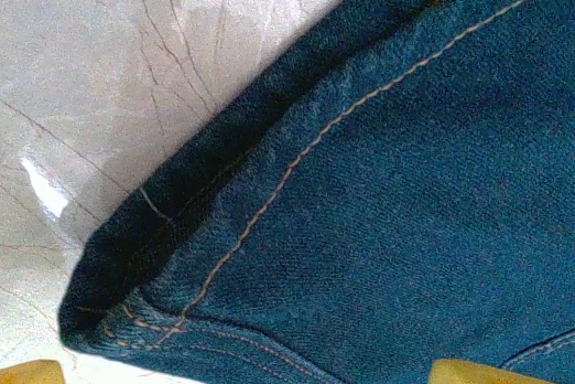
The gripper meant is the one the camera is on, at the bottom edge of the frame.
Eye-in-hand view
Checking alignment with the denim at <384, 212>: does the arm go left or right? Right.
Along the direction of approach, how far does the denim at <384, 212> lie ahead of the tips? About 38 mm.
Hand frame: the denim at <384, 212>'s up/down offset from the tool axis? Up 22 mm.
